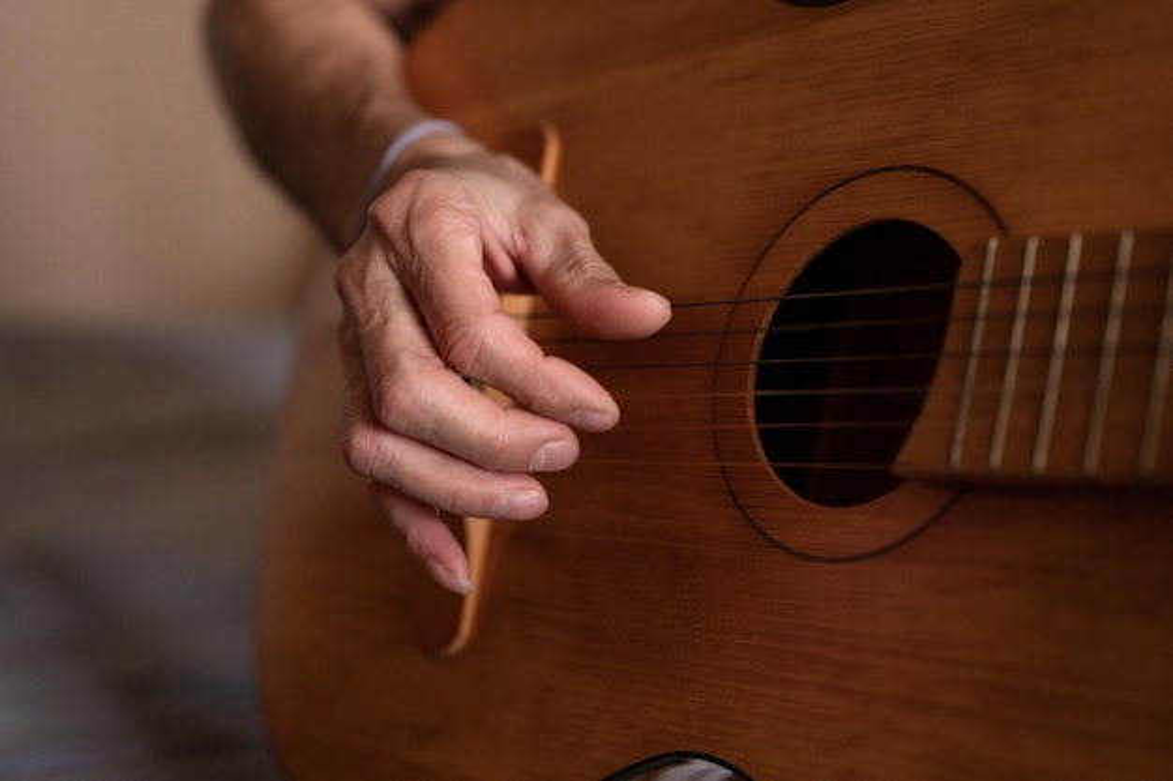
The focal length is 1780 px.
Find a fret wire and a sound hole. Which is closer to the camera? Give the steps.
Fret wire: at (1108, 354), depth ≈ 43.7 cm
Sound hole: at (851, 360), depth ≈ 56.2 cm
Depths: 43.7 < 56.2
Closer: fret wire
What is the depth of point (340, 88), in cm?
74.7
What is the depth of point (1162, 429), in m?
0.428
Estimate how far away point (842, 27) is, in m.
0.535
